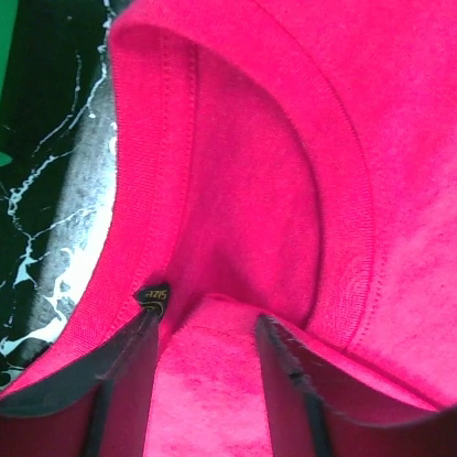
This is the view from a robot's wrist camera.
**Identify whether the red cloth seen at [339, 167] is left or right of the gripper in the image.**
With the gripper as reference, the red cloth seen at [339, 167] sits to the right.

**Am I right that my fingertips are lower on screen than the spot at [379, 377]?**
No.

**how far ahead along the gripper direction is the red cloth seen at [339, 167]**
In the gripper's forward direction, the gap from the tips to the red cloth seen at [339, 167] measures 2.3 cm.

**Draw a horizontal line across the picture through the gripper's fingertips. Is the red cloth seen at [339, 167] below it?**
No.

